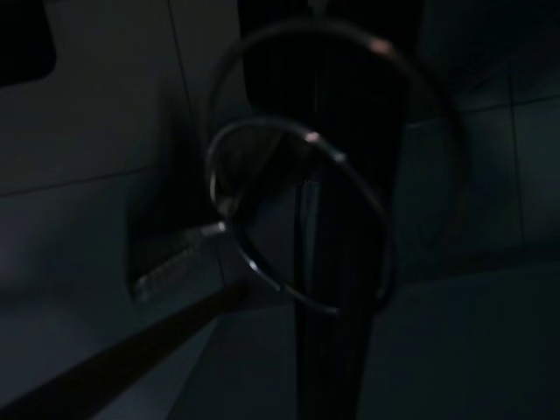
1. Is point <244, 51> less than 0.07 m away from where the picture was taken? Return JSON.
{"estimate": false}
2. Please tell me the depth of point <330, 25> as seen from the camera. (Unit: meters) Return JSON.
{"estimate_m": 0.083}
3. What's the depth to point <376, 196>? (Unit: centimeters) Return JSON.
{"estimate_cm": 9.8}
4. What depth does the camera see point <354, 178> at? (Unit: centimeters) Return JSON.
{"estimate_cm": 9.8}
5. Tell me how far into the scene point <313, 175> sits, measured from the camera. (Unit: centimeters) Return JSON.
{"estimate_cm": 10.7}
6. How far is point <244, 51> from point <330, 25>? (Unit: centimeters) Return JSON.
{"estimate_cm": 8.3}
